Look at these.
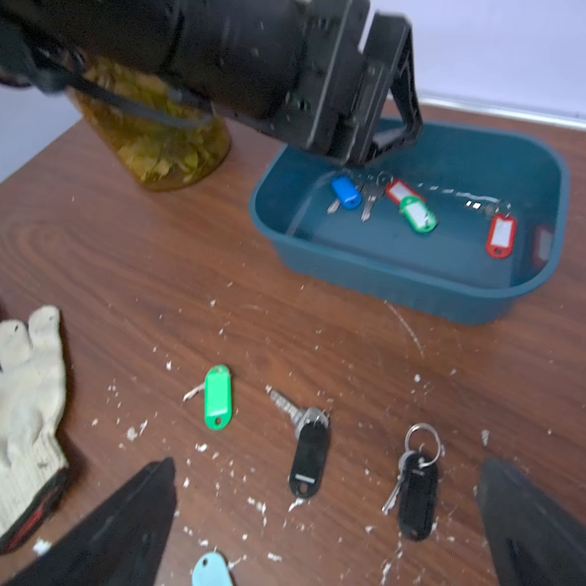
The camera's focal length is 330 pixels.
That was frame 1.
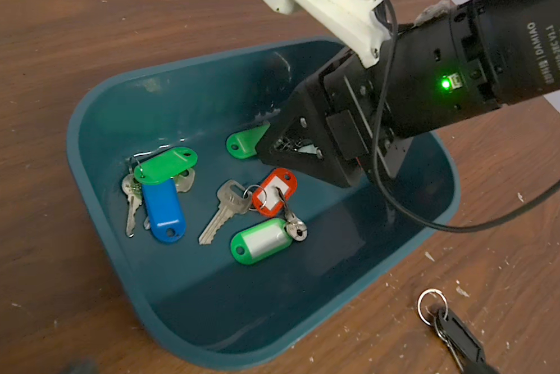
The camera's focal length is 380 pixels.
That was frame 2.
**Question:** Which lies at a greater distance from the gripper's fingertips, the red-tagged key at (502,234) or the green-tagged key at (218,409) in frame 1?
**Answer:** the red-tagged key

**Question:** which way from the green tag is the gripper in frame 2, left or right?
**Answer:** right

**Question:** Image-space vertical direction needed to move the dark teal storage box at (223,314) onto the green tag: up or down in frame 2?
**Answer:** up

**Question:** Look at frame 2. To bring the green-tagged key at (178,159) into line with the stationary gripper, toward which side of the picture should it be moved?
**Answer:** right

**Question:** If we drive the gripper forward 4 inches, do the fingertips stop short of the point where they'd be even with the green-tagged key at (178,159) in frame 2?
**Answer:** yes

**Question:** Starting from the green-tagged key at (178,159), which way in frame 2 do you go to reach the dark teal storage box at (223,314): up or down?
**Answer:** down

